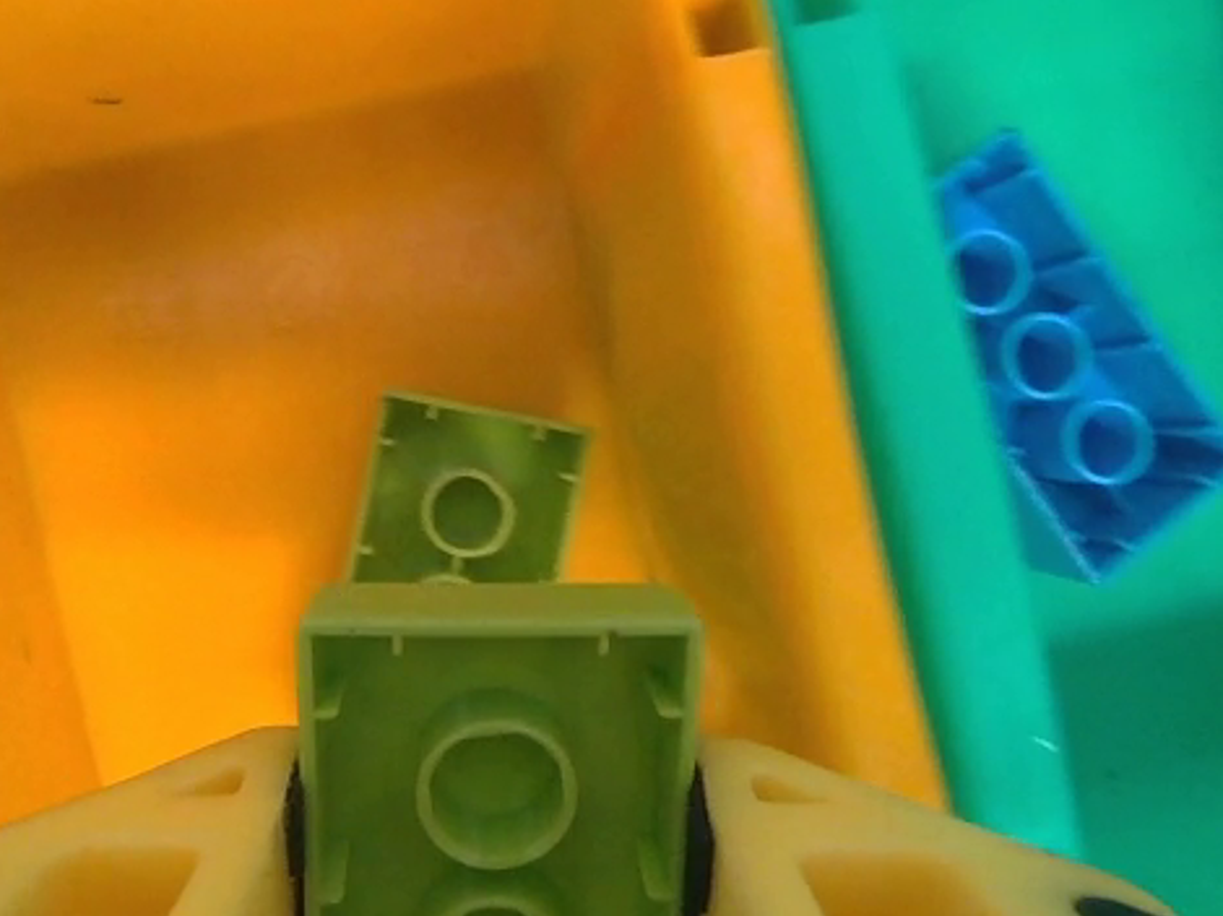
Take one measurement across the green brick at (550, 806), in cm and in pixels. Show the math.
Real size ≈ 2.9 cm
Opposite edges: (308, 806), (685, 806)
Size in the image = 685 - 308 = 377 px
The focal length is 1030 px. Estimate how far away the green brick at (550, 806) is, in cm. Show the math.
Distance from the camera = focal length * real size / size in the image = 1030 * 2.9 / 377 = 7.9 cm
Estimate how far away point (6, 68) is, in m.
0.134
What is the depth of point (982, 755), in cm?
9.8
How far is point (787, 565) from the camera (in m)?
0.103
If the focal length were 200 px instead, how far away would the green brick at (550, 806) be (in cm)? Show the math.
Distance from the camera = focal length * real size / size in the image = 200 * 2.9 / 377 = 1.5 cm
